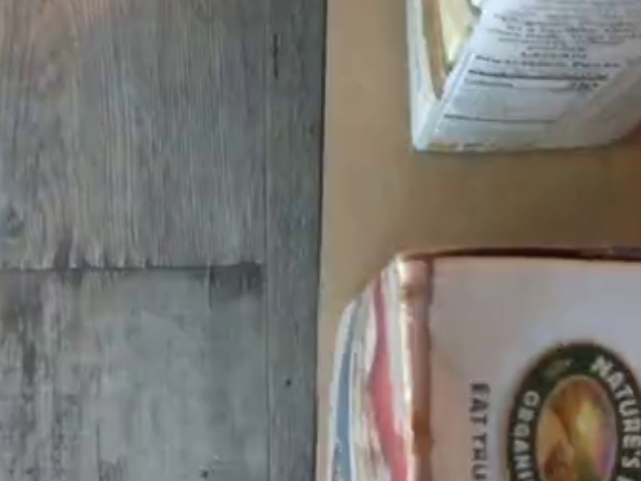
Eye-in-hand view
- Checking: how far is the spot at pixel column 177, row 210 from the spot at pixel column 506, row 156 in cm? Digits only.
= 15
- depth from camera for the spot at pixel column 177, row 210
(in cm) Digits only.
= 46
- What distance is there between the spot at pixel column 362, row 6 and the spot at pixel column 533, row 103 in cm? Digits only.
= 10
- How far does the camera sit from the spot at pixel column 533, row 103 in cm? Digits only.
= 29
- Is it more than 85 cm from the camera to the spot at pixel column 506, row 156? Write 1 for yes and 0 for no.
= 0
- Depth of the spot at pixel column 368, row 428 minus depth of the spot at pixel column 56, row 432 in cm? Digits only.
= -21
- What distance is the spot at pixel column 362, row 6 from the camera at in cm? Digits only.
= 38
